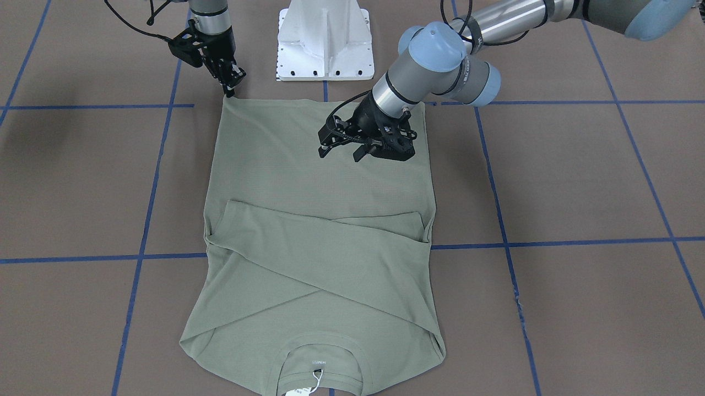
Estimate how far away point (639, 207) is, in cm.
91.8
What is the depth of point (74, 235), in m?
0.82
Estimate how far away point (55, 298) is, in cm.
77.0
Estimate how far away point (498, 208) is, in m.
0.90
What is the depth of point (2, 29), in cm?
106.1
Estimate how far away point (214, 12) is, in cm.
76.4
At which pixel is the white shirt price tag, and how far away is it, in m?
(301, 391), 0.715 m
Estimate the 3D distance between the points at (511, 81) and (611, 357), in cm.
71.9
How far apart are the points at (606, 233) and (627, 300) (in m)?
0.15
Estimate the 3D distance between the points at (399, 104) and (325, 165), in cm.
33.5
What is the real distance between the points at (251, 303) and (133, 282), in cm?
25.0
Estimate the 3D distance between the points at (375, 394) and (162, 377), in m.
0.40
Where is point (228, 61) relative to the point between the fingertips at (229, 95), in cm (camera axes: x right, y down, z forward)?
3.4, -4.5, -11.1
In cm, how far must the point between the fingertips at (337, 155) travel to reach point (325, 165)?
13.2
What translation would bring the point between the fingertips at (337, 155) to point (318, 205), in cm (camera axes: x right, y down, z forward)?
-4.9, 10.4, 8.6
